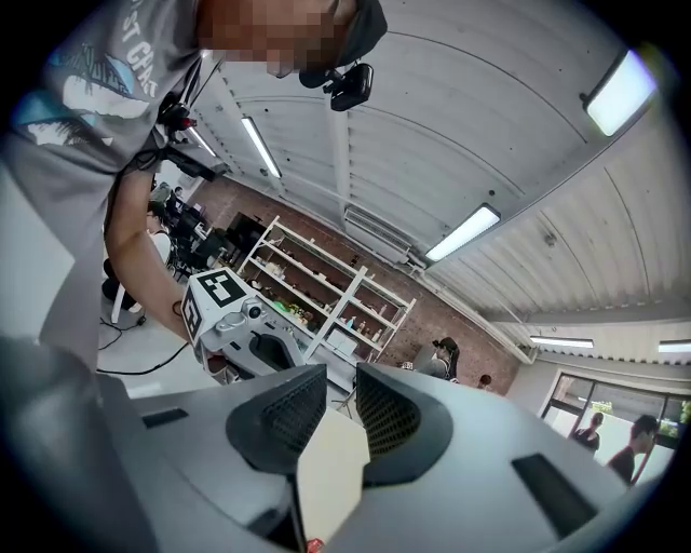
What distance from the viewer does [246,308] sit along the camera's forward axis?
0.603ft

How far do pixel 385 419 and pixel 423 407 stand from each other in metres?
0.030

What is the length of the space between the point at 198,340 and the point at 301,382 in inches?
5.93

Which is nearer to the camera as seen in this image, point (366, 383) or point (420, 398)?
point (420, 398)

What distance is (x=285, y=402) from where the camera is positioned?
0.217 feet

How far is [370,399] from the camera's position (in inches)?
3.27

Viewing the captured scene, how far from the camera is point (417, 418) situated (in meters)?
0.052

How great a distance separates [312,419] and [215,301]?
170 mm

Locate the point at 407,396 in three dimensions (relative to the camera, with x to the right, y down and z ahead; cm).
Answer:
(2.9, 5.3, 6.0)

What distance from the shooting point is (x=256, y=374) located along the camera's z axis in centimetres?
14.7

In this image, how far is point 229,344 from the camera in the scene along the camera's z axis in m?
0.155

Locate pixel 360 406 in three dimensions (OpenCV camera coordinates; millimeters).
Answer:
(13, 86, 93)

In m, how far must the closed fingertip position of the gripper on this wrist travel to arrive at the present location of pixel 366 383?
0.031

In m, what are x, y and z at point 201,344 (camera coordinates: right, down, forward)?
(-0.152, 0.071, 0.138)

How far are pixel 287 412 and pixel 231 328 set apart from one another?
13.6cm

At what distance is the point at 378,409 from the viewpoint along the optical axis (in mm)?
76

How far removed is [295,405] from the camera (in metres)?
0.073

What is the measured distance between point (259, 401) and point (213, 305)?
0.160m

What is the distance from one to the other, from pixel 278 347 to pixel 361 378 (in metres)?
0.140

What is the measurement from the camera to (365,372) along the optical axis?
9.0cm

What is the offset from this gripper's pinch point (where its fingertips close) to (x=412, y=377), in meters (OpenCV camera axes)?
(0.045, 0.000, -0.031)
